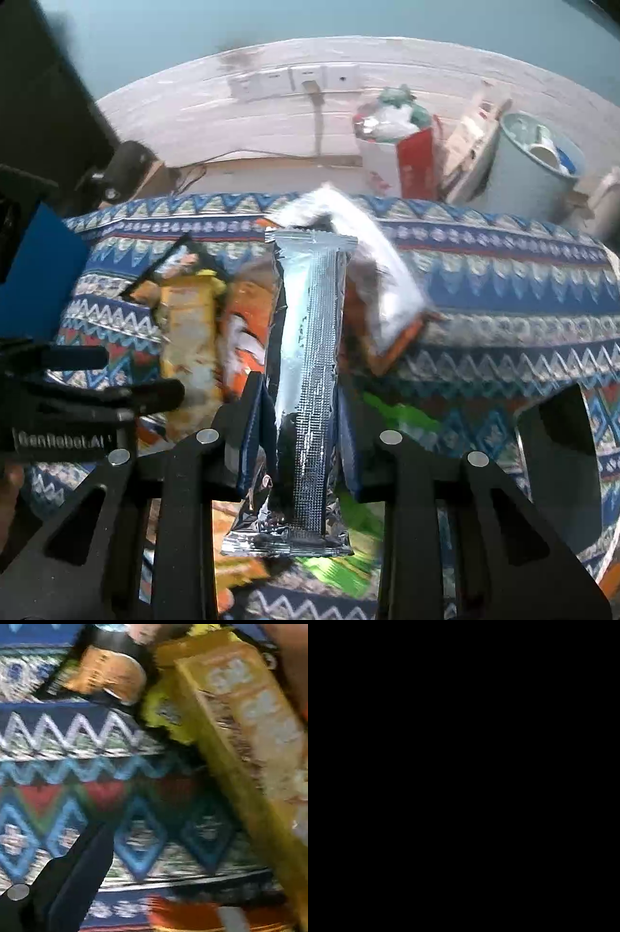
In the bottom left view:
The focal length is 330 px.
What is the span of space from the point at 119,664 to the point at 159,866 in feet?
0.36

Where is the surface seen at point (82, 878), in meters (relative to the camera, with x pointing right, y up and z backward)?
(-0.023, -0.031, -0.095)

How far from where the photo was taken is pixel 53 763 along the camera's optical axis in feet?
0.56

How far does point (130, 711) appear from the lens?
152 millimetres

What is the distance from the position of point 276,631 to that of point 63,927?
16.2cm

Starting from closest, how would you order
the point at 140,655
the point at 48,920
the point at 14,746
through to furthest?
the point at 48,920 < the point at 140,655 < the point at 14,746

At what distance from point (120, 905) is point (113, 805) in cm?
5.7

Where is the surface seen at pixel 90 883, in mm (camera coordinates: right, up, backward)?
(-21, -34, -101)

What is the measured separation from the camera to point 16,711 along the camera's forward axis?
0.17 m

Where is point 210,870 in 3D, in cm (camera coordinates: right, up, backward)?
(3.1, -5.4, -18.2)

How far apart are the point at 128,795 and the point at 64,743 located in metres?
0.04

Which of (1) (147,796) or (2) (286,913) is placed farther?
(1) (147,796)

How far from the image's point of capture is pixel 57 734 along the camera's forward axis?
171mm

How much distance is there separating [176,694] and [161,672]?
0.01 m

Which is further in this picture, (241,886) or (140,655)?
(241,886)

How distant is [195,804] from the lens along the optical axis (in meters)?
0.18

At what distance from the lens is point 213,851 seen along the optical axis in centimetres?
18.2

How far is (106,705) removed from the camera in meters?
0.17

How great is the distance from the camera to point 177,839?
18.1cm

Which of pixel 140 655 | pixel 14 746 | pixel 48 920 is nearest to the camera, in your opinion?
pixel 48 920

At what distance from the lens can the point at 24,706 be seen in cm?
16.6

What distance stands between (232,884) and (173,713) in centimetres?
10.6

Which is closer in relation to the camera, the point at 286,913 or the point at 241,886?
the point at 286,913
